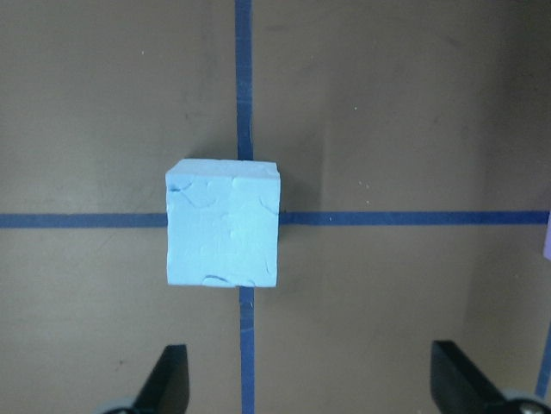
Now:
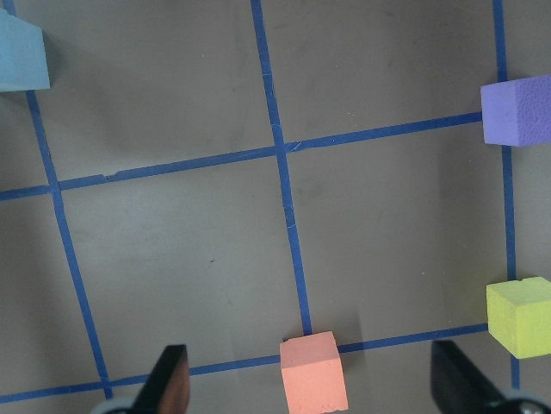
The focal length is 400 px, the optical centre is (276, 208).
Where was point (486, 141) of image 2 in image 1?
[545, 256]
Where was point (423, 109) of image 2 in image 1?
[469, 195]
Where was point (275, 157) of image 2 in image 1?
hidden
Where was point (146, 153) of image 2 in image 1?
[30, 192]
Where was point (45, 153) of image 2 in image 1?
out of view
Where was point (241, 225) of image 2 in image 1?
[171, 319]
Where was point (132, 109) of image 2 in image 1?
[11, 120]
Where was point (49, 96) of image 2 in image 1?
out of view
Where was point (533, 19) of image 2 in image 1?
out of view
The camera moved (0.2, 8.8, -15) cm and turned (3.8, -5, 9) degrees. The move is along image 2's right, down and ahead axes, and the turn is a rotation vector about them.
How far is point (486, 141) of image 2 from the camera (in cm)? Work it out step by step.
In image 1: (545, 256)
Lens distortion: small
Without the rotation = (545, 256) rotated by (-3.8, 5, -9) degrees = (608, 238)
Parallax in x = 608 - 486 = 122 px
Pixels from centre = 608 - 276 = 332 px
Depth = (focal length * move right - pixels from centre * move ahead) / parallax = (400 * 0.2 - 332 * (-15)) / 122 = (80 - (-4980)) / 122 = 5060 / 122 = 41.5 cm
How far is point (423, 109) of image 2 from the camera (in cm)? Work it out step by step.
In image 1: (469, 195)
Lens distortion: small
Without the rotation = (469, 195) rotated by (-3.8, 5, -9) degrees = (511, 187)
Parallax in x = 511 - 423 = 88 px
Pixels from centre = 511 - 276 = 235 px
Depth = (focal length * move right - pixels from centre * move ahead) / parallax = (400 * 0.2 - 235 * (-15)) / 88 = (80 - (-3525)) / 88 = 3605 / 88 = 41.0 cm
